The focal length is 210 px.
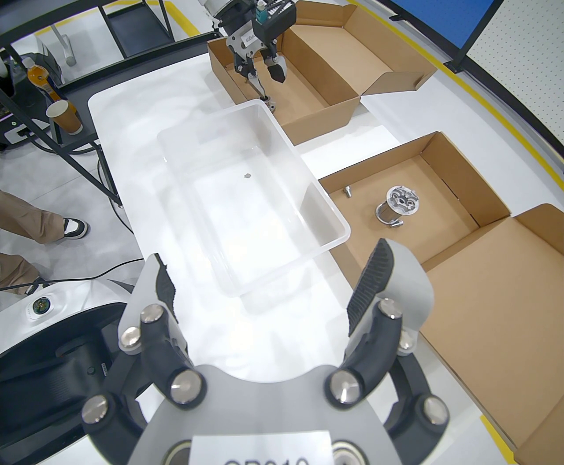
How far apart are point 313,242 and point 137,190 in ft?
1.149

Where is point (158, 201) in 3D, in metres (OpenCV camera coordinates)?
(-0.222, -0.055, 0.396)

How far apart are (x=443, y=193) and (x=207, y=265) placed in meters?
0.503

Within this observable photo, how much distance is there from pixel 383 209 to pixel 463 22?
193.7 centimetres

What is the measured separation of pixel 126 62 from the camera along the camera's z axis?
76.4 centimetres

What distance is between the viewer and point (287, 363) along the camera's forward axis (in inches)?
12.55

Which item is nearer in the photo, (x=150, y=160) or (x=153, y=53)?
(x=150, y=160)

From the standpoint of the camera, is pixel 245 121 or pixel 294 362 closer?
pixel 294 362

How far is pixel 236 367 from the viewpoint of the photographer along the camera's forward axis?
0.312 m

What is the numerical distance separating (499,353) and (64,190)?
1.573 meters

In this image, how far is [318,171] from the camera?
0.435m

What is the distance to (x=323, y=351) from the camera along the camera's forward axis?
0.326 meters

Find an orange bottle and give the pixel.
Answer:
(39,79)

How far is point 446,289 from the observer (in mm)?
288

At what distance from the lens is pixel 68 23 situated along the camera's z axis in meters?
1.506

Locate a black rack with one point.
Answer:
(87,172)

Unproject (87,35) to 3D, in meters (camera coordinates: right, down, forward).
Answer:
(-1.461, -1.534, 1.434)

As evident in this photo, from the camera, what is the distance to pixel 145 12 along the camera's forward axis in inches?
55.02

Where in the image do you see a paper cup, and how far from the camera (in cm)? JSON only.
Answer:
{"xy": [65, 115], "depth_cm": 61.5}
